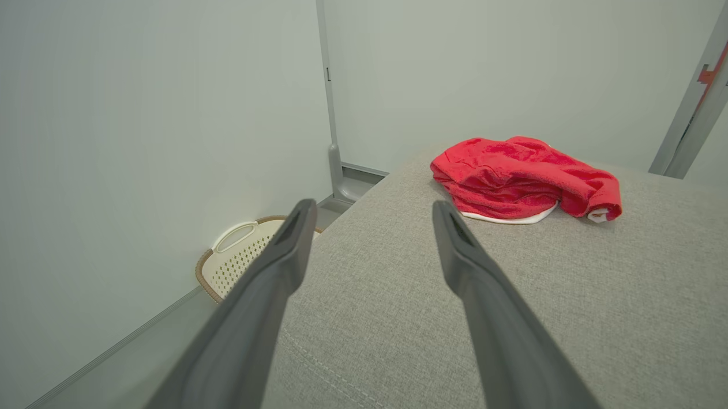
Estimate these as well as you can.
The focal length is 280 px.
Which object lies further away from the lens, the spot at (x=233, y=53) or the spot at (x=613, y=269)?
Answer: the spot at (x=233, y=53)
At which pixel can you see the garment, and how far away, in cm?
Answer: (x=515, y=177), 31.5 cm
